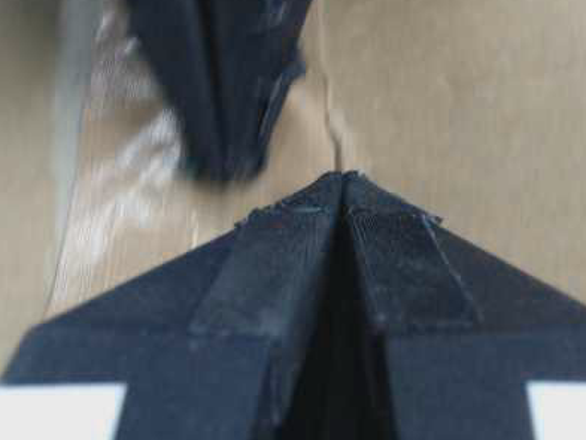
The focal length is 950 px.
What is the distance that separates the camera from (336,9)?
0.527ft

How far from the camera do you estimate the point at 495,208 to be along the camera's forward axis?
14.0 centimetres

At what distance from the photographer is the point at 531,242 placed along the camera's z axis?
137 millimetres

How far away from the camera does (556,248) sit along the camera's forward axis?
136 millimetres
